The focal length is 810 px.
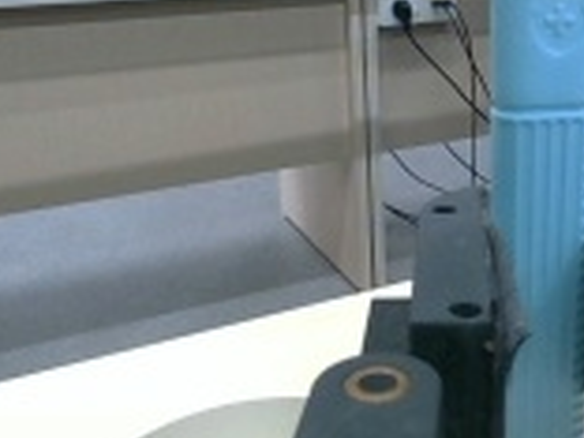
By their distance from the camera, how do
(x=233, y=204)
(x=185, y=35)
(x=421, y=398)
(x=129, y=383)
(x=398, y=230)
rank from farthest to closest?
(x=233, y=204), (x=398, y=230), (x=185, y=35), (x=129, y=383), (x=421, y=398)

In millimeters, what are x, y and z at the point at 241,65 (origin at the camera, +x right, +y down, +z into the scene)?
(-88, -291, 1582)

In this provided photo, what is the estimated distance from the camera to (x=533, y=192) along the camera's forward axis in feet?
0.27

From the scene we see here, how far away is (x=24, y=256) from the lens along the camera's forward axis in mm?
2249

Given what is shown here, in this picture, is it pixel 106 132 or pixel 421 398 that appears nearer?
pixel 421 398

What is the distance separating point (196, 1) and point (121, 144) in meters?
0.30

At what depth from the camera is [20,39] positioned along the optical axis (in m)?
1.48

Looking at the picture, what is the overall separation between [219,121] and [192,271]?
56.8cm

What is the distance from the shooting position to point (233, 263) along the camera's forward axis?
6.908 ft

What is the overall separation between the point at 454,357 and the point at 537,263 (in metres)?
0.02

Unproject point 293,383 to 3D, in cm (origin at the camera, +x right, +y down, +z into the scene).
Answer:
(0.2, 7.4, 37.6)

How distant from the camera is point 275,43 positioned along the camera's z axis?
62.11 inches

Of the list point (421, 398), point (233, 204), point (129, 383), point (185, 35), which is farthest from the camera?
point (233, 204)

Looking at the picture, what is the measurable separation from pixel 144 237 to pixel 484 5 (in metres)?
1.15

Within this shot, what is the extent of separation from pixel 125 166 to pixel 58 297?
0.54 metres

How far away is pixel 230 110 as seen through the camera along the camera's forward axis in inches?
63.59

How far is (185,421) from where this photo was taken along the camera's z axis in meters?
0.19

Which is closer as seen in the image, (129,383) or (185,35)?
(129,383)

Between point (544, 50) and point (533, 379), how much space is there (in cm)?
3.7

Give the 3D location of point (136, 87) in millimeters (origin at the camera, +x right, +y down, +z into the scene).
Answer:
(-271, -239, 1557)

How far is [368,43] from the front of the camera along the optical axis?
159.5 cm

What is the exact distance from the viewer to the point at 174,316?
1874 mm
